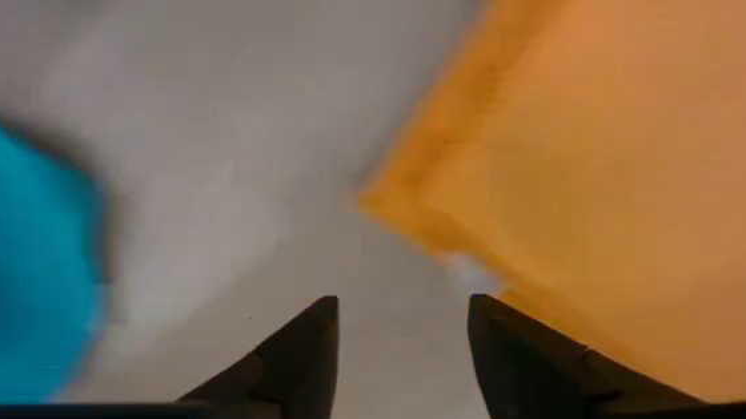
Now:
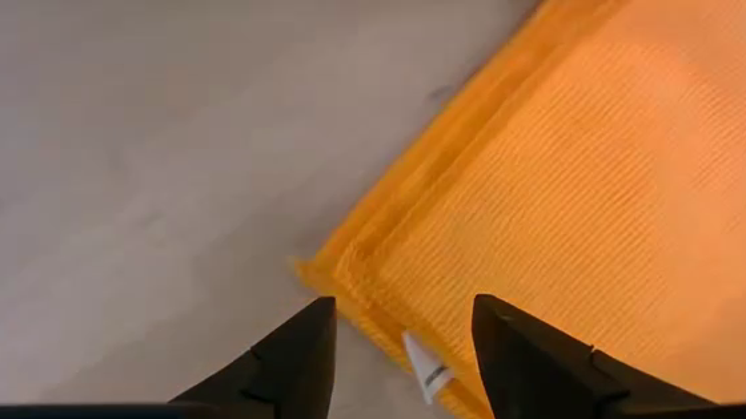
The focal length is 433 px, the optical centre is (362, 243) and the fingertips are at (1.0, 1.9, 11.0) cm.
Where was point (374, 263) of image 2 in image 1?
[423, 191]
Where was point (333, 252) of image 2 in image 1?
[386, 188]
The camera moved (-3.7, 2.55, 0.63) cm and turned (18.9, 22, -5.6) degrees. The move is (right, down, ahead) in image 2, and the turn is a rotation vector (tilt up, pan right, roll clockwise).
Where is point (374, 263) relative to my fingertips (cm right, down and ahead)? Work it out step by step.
Match in image 1: (423, 191)
Lens distortion: small
Corrected for the turn = (423, 191) rotated by (-18.9, -22, 5.6) degrees = (250, 335)
Parallax in x = 250 - 374 = -124 px
Pixels from centre = 250 - 362 = -112 px
Depth = (focal length * move right - pixels from centre * move ahead) / parallax = (433 * (-3.7) - (-112) * 0.63) / (-124) = (-1602.1 - (-70.56)) / (-124) = -1531.54 / (-124) = 12.4 cm
Right of the camera = (x - centre x) * depth / focal length = (374 - 362) * 12.4 / 433 = 0.3 cm
Down from the camera = (y - centre y) * depth / focal length = (263 - 243) * 12.4 / 433 = 0.6 cm
From the fingertips = (right, down, depth) - fingertips = (0.3, 0.6, 12.4) - (1.0, 1.9, 11.0) = (-0.7, -1.3, 1.4) cm
Is that point where the fingertips would close? no
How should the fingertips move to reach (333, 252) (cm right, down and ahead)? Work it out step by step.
Match in image 1: (386, 188)
Lens distortion: small
Corrected for the turn = (386, 188) rotated by (-18.9, -22, 5.6) degrees = (210, 329)
Parallax in x = 210 - 333 = -123 px
Pixels from centre = 210 - 362 = -152 px
Depth = (focal length * move right - pixels from centre * move ahead) / parallax = (433 * (-3.7) - (-152) * 0.63) / (-123) = (-1602.1 - (-95.76)) / (-123) = -1506.34 / (-123) = 12.2 cm
Right of the camera = (x - centre x) * depth / focal length = (333 - 362) * 12.2 / 433 = -0.8 cm
Down from the camera = (y - centre y) * depth / focal length = (252 - 243) * 12.2 / 433 = 0.3 cm
From the fingertips = (right, down, depth) - fingertips = (-0.8, 0.3, 12.2) - (1.0, 1.9, 11.0) = (-1.8, -1.6, 1.2) cm
Is that point where the fingertips would close? no
